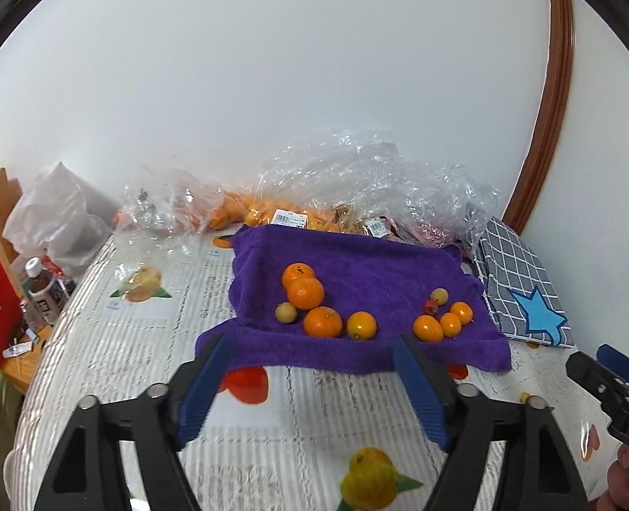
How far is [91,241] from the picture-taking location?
0.402 m

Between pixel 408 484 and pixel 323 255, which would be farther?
pixel 323 255

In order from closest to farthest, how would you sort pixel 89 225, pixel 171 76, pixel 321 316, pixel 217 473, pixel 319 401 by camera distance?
pixel 217 473, pixel 319 401, pixel 321 316, pixel 171 76, pixel 89 225

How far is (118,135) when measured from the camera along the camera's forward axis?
0.396m

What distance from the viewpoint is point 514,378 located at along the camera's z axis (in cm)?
26.3

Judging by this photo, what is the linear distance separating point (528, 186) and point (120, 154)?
102.0 centimetres

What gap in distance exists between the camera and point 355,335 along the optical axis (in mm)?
279

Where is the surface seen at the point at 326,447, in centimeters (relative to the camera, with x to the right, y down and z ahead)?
(1.0, 16.6, 18.7)

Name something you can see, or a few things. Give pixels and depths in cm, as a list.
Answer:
- purple towel (373, 270): 40.9 cm
- tabletop (248, 454): 16.9 cm

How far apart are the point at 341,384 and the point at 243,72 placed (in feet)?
1.666

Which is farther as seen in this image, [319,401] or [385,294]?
[385,294]

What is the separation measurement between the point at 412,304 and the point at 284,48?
1.585ft

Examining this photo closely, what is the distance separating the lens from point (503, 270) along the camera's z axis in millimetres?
432

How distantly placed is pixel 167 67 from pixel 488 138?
0.724 meters

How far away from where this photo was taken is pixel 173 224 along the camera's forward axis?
1.163ft

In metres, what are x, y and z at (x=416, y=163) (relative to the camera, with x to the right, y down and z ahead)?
(0.180, -0.163, 0.427)

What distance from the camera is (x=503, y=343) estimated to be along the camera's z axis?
0.270m

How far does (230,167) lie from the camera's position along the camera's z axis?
484 mm
